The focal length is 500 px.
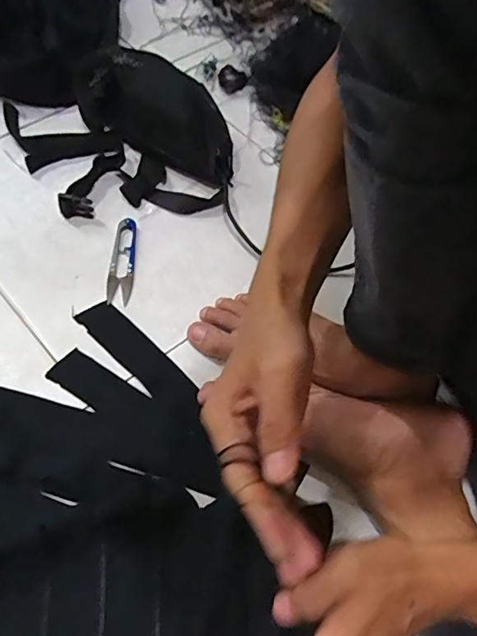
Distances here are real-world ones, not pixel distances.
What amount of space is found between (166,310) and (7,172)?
293 mm

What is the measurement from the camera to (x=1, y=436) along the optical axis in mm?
441

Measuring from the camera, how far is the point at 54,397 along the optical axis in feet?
1.559

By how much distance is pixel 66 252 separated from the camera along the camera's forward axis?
1.891 ft

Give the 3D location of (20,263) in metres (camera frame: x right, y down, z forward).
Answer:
(-0.248, -0.061, 0.558)

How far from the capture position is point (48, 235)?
58.5 centimetres

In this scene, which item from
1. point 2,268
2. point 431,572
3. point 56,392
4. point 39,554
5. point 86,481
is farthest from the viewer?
point 2,268

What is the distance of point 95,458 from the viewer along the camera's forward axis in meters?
0.446

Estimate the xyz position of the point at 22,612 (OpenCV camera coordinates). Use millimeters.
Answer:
(-173, 236, 362)

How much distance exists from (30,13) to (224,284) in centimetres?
48.4

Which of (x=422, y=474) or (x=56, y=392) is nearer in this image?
(x=422, y=474)

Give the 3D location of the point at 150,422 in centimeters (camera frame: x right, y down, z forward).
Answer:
(-8.8, 10.3, 47.7)

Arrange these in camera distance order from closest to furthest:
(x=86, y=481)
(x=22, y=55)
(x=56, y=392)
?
(x=86, y=481) → (x=56, y=392) → (x=22, y=55)

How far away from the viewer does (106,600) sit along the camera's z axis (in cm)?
37.1

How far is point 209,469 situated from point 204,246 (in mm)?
282

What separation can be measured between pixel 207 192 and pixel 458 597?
52.0 centimetres

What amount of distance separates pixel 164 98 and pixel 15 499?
500 millimetres

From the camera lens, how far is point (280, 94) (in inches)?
29.78

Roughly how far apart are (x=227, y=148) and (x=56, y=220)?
23.0cm

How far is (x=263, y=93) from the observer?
0.765m

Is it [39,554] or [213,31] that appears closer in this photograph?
[39,554]

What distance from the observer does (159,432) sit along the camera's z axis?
18.54 inches

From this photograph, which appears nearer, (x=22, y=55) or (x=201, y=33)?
(x=22, y=55)
